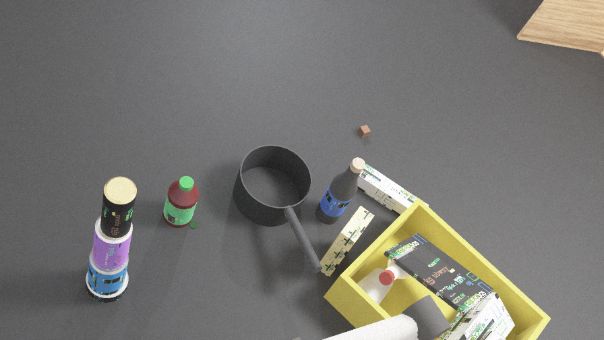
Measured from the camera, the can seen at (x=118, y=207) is 120 cm away.
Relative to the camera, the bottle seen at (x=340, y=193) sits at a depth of 164 cm.
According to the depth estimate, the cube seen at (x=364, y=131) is 191 cm from the camera.
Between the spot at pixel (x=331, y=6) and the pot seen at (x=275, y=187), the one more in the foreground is the pot seen at (x=275, y=187).
